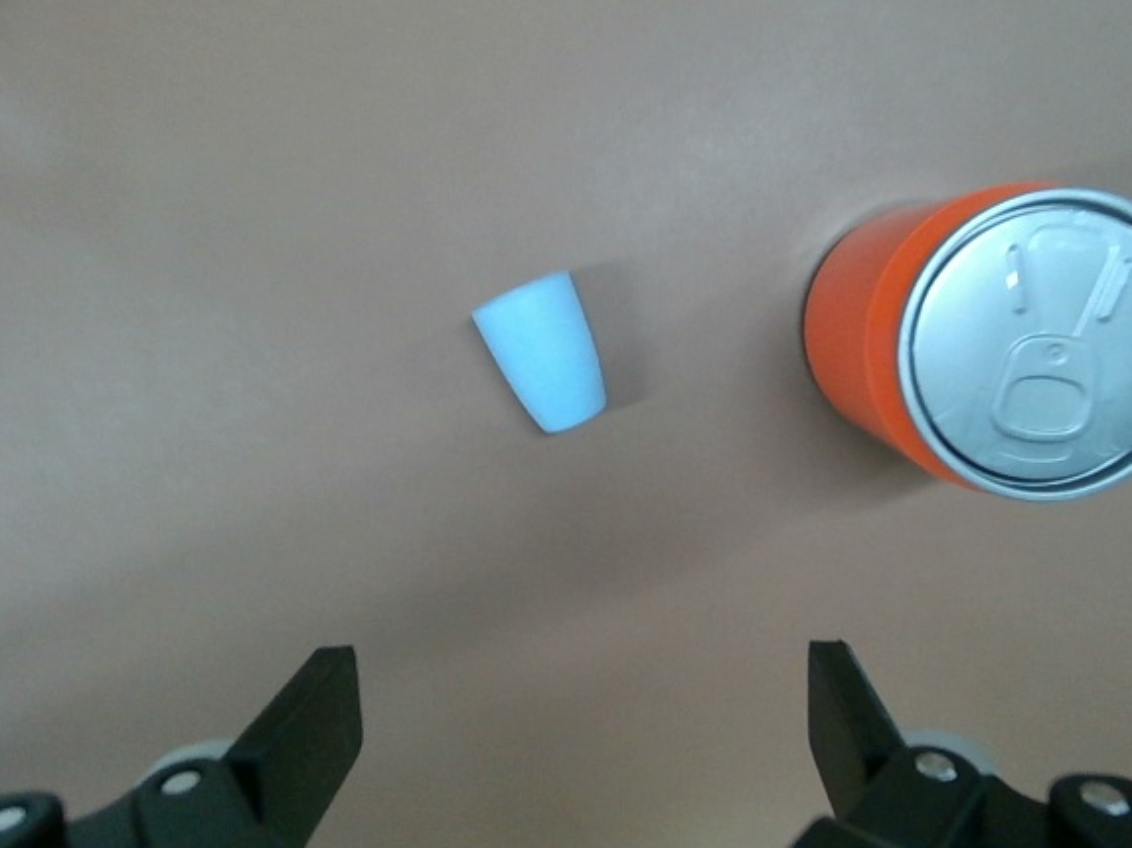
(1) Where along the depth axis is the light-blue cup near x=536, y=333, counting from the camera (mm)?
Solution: Its depth is about 541 mm.
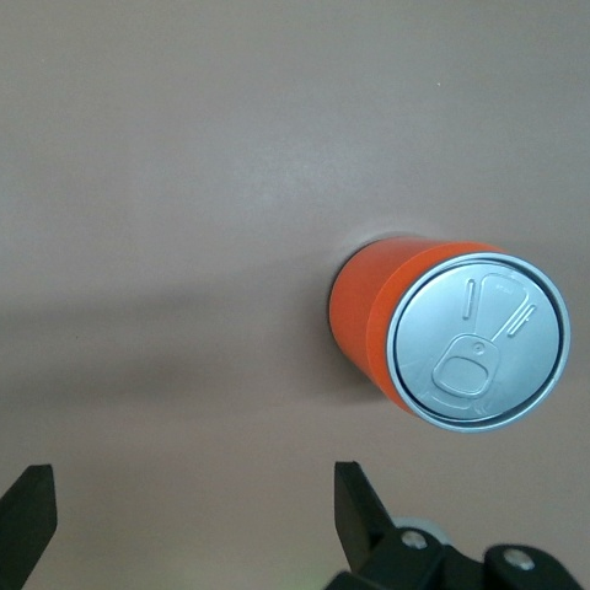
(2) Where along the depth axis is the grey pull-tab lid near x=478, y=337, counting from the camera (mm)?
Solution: Its depth is about 419 mm.
